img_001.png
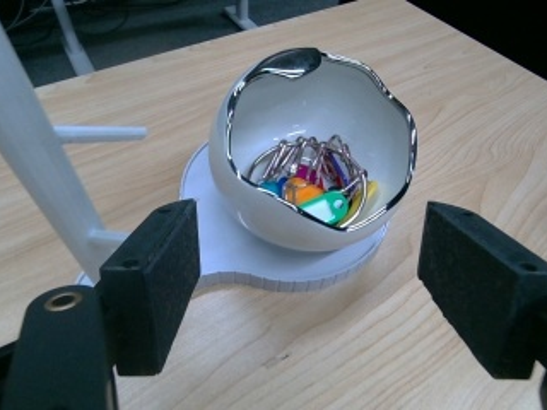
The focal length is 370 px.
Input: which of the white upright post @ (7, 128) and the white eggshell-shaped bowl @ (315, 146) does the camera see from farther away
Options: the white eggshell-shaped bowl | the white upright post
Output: the white eggshell-shaped bowl
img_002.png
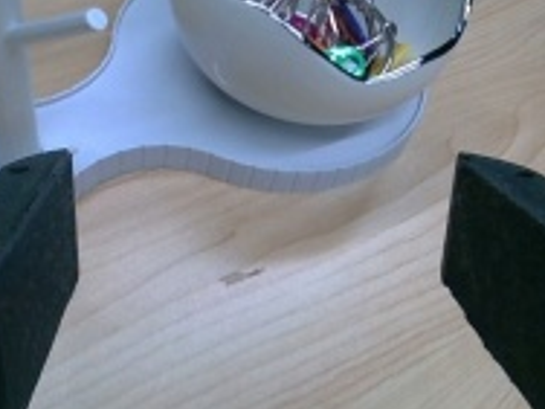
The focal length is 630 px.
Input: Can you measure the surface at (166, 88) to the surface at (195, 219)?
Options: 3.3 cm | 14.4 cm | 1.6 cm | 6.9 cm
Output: 6.9 cm
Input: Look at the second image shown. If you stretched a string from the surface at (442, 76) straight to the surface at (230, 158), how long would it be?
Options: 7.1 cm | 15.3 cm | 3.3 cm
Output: 15.3 cm
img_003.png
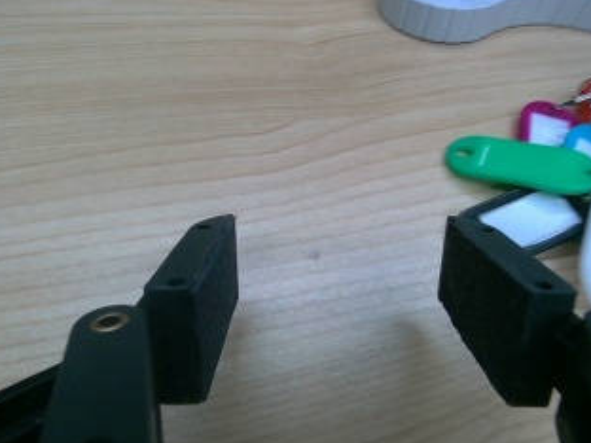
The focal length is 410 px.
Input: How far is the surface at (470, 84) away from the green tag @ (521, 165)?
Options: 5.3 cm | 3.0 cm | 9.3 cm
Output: 5.3 cm
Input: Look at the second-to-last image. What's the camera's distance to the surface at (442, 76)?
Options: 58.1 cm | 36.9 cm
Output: 36.9 cm
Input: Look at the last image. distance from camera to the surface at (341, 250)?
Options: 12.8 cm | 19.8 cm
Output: 12.8 cm
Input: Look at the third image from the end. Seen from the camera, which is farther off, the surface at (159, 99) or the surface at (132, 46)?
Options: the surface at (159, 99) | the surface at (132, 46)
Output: the surface at (132, 46)
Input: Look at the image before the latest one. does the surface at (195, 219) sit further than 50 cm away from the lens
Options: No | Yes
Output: No
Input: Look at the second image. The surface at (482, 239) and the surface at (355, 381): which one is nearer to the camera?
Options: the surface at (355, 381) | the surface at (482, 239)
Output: the surface at (482, 239)
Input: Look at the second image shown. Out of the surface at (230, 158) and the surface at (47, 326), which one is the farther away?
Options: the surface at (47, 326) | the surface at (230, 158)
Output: the surface at (230, 158)
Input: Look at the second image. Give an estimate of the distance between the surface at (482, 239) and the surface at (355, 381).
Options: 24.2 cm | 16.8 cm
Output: 16.8 cm
